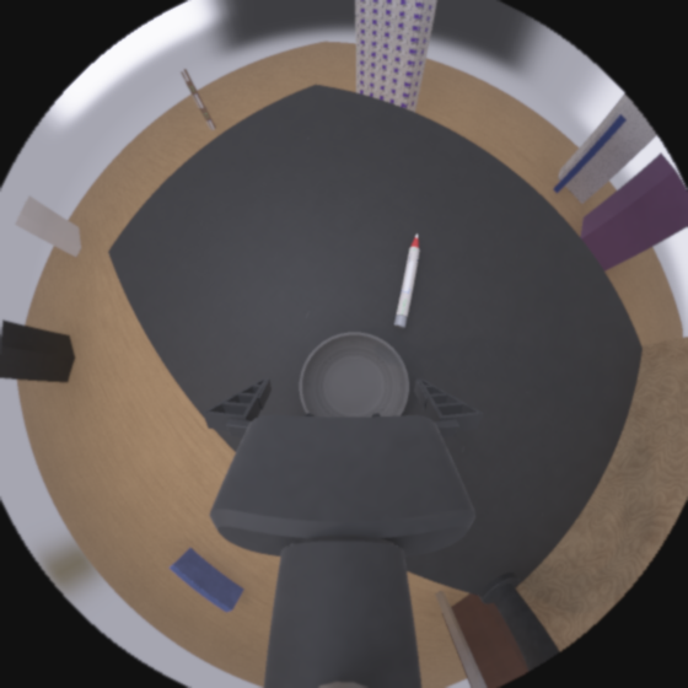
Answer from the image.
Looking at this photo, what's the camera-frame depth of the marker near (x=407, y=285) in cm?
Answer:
28.6 cm
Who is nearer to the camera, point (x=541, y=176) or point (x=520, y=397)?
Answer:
point (x=520, y=397)
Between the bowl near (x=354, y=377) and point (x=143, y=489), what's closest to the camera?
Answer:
the bowl near (x=354, y=377)
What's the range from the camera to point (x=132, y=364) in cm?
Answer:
95.7 cm
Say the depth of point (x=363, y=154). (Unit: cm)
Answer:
33.8 cm
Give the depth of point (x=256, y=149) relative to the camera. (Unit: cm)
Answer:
35.2 cm
